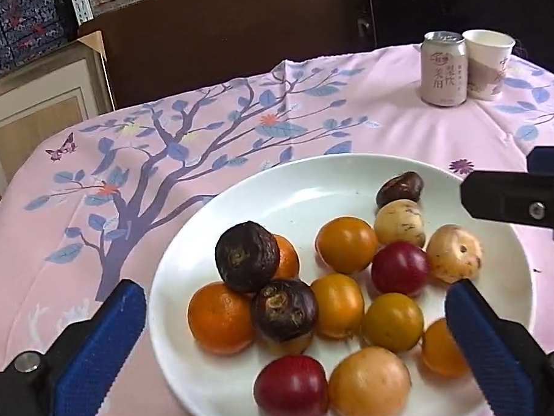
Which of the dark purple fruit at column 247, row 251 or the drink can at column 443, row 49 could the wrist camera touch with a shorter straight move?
the dark purple fruit
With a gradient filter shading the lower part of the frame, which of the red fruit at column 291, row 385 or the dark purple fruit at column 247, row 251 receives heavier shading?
the red fruit
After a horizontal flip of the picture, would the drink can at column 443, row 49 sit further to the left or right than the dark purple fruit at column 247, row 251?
left
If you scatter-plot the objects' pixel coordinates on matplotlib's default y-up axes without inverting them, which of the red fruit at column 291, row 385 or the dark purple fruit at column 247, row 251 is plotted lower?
the dark purple fruit
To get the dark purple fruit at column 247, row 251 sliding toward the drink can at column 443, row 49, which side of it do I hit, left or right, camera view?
left
